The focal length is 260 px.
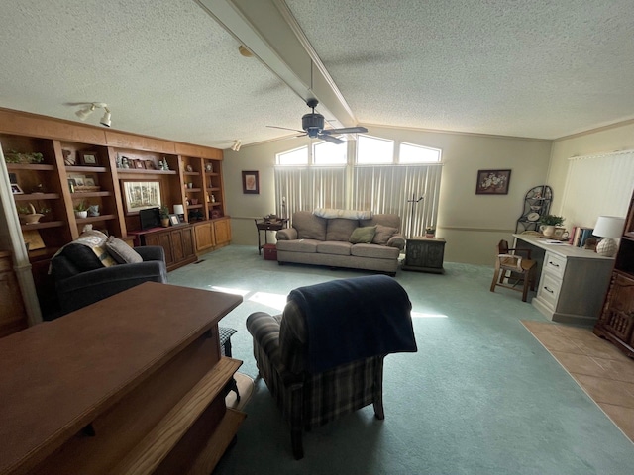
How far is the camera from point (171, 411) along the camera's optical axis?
1.00 m

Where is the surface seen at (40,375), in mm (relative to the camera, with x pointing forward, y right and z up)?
(718, -755, -377)

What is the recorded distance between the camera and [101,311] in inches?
42.9

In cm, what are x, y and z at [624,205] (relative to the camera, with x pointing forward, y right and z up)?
(284, 332, 35)

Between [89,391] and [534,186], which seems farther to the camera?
[534,186]

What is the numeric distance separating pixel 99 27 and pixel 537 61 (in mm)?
2995

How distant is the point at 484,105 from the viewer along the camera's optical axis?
9.87ft

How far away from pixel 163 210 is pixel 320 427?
4.30 m

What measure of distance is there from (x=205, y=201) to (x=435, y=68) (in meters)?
4.80

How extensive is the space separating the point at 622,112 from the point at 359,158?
349cm

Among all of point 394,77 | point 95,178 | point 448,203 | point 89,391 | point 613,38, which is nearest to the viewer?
point 89,391

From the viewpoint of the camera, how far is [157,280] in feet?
9.59

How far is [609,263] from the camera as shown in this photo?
8.77 feet

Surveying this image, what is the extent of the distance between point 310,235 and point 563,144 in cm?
422

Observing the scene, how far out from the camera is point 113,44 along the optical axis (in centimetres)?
182

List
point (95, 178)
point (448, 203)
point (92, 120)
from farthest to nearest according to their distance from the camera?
point (448, 203) → point (95, 178) → point (92, 120)

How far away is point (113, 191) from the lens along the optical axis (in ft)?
12.5

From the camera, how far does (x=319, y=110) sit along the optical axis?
348 centimetres

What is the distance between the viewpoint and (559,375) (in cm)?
208

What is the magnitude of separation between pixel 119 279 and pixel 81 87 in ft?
6.02

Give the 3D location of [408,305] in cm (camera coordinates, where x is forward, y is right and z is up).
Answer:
(144, 50, -37)

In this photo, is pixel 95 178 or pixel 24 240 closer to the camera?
pixel 24 240

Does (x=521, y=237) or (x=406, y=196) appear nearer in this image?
(x=521, y=237)
